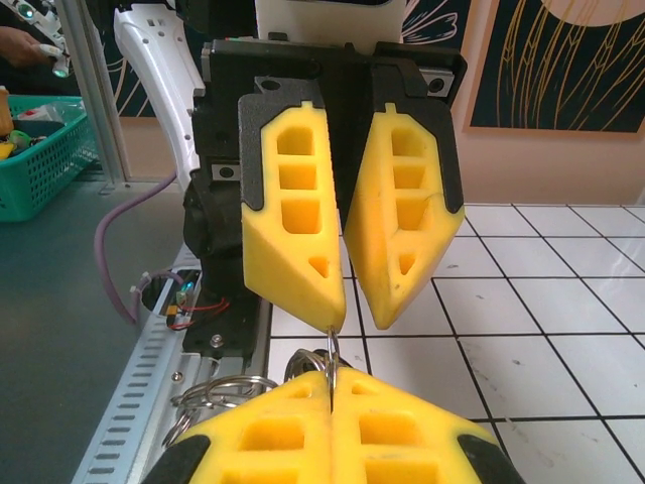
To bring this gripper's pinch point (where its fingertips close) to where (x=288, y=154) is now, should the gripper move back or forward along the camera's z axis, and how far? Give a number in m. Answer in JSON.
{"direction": "forward", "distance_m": 0.028}

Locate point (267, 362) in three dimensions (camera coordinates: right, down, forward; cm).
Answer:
(-5.4, 11.5, 39.2)

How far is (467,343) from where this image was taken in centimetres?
41.9

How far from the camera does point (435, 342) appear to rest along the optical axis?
0.42 meters

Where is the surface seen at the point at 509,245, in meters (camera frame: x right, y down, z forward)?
(0.274, -0.001, 0.581)

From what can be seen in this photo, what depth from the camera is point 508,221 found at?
25.24 inches

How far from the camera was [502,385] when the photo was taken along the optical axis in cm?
37.5

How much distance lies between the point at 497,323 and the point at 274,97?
40.9 cm

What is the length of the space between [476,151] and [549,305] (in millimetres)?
338

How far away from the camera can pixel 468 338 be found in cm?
42.5

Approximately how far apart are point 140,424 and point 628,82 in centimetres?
85.4

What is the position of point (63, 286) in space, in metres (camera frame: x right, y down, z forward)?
(-0.307, 0.048, 0.469)

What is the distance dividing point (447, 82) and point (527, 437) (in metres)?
0.31

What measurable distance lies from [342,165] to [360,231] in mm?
41

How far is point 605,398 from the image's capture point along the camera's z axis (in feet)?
1.20

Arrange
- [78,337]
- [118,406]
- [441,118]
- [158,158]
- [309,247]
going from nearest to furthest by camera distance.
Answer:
[309,247] → [441,118] → [118,406] → [78,337] → [158,158]

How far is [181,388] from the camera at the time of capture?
358 mm

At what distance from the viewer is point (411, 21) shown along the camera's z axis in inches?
23.62

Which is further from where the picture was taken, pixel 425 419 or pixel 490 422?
pixel 490 422

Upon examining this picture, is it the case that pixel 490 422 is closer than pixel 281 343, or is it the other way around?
pixel 490 422

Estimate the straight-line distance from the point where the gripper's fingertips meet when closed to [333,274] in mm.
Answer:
29

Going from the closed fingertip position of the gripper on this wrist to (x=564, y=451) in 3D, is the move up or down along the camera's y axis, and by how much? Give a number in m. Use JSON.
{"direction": "down", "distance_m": 0.134}

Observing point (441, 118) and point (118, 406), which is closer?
point (441, 118)

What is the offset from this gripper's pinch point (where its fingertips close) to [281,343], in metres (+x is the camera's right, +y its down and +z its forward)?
(-0.044, 0.065, 0.316)

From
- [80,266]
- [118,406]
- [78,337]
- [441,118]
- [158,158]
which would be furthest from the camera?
[158,158]

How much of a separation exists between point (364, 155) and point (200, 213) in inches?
10.76

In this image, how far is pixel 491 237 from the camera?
1.961 ft
